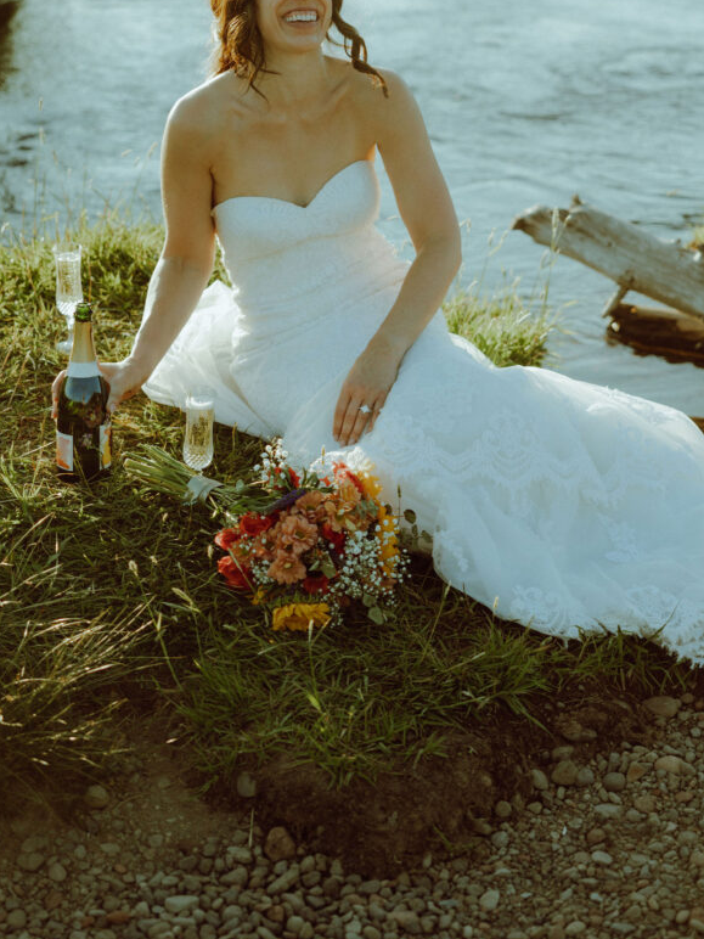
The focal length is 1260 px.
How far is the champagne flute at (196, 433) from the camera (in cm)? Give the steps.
Endpoints: (198, 395), (197, 472)
Real size ≈ 24.0 cm
Apparent size = √((198 - 197)² + (472 - 395)²) = 77 px
Distance from the camera = focal length × real size / apparent size = 1260 × 24.0 / 77 = 392.7 cm
